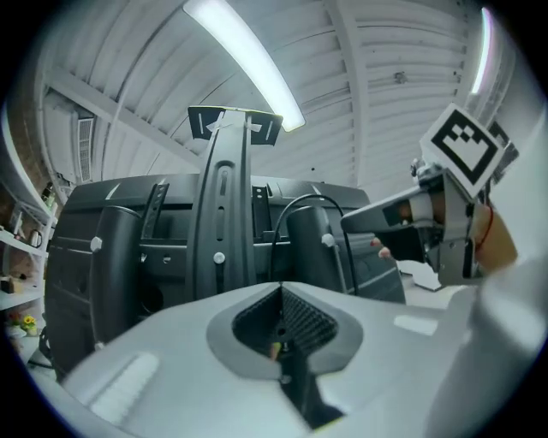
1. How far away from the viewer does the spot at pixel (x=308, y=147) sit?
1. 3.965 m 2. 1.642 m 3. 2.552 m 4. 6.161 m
2.
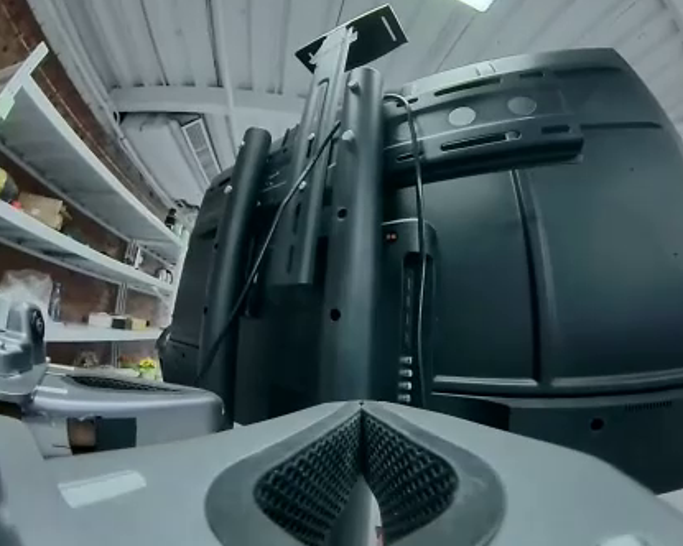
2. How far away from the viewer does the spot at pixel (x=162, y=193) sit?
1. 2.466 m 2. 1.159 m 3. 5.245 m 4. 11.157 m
1.
